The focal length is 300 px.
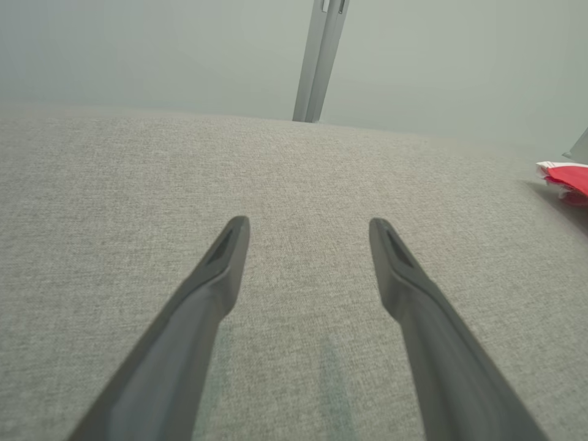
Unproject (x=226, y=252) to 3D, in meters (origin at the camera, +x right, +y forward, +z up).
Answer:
(-0.019, 0.086, -0.009)

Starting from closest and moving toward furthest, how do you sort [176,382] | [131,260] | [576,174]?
1. [176,382]
2. [131,260]
3. [576,174]

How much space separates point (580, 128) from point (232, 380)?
1.350 metres

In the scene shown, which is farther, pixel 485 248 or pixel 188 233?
pixel 485 248

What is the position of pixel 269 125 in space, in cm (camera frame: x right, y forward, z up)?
(-2.7, 32.7, 10.5)

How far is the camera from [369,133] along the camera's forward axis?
0.371 meters

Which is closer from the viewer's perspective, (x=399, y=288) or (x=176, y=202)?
(x=399, y=288)

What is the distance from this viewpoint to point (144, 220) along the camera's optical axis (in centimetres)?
17.5

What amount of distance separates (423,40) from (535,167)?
1.372 feet

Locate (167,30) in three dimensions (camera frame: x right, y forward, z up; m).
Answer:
(-0.225, 0.515, 0.338)

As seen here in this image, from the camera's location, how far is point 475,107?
0.796m

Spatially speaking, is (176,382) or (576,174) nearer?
(176,382)

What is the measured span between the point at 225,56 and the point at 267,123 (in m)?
0.326

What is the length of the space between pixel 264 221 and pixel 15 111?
0.826 feet

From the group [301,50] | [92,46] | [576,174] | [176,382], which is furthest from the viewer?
[301,50]

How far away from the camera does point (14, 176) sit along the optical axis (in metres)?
0.183

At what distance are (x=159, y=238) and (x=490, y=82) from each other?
0.921 m

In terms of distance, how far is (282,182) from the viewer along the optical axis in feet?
0.752

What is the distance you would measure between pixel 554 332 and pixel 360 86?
25.27 inches

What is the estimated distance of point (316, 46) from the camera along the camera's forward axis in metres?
0.598

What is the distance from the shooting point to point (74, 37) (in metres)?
0.487

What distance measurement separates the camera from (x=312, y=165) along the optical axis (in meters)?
0.261

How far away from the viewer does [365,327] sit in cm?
14.9
